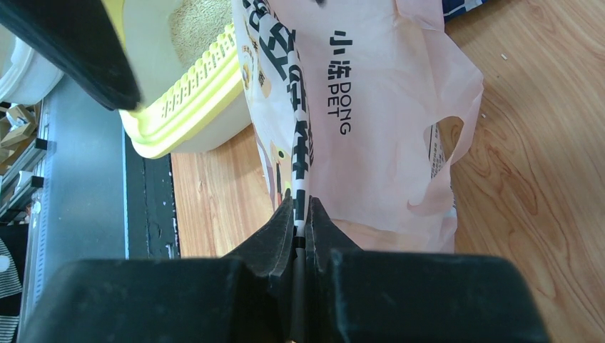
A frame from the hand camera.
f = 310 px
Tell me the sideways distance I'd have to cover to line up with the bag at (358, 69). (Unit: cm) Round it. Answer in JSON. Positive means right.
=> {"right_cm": 4}
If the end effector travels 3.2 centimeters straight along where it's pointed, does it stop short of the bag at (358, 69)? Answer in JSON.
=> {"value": true}
